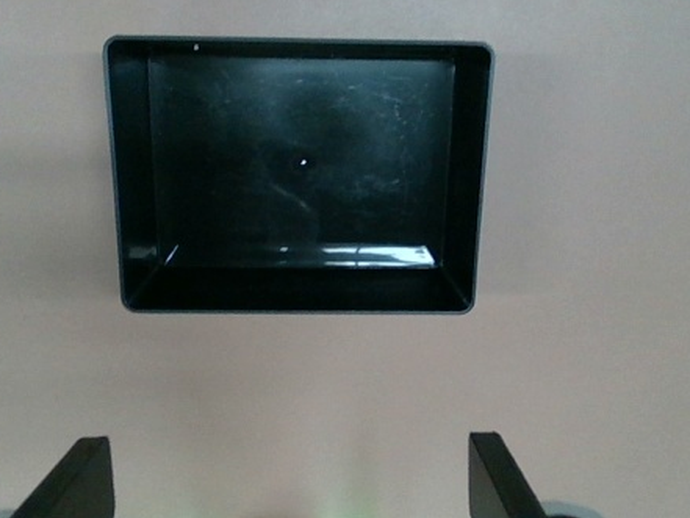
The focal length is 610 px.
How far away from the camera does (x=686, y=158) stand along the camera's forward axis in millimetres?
623

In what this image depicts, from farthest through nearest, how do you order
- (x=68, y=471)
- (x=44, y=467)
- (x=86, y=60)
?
(x=44, y=467) → (x=86, y=60) → (x=68, y=471)

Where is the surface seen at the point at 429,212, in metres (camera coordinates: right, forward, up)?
(0.088, 0.633, 0.050)

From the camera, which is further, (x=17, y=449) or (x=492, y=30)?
(x=17, y=449)

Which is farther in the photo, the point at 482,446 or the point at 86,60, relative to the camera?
the point at 86,60

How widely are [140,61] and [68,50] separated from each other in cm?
8.0

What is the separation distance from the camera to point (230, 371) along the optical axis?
68.1cm

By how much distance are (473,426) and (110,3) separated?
59.3 cm

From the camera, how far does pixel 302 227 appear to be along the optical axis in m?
0.634

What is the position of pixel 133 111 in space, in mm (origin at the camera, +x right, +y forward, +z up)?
(-195, 546, 136)

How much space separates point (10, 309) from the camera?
2.125ft

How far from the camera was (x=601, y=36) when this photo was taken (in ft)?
1.910

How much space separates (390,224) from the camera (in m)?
0.636

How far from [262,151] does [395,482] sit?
0.419 metres

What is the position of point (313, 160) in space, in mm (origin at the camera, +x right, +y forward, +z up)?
(-32, 611, 101)

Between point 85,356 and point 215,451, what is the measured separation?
184 millimetres

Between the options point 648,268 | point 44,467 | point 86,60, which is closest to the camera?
point 86,60

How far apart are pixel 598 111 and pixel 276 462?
0.523m

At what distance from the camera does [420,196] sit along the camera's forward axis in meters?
0.628

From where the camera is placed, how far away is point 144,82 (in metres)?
0.570

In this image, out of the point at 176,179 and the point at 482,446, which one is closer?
the point at 482,446

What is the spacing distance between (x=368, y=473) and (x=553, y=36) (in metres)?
0.521

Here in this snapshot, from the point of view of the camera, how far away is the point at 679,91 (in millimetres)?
602
